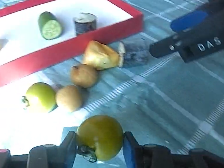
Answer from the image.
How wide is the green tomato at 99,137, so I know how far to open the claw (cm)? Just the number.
3.1
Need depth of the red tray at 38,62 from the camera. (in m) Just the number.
0.267
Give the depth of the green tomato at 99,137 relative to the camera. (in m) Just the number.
0.134
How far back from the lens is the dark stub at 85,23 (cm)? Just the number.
30.6
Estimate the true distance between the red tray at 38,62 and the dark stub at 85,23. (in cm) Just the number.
9.2
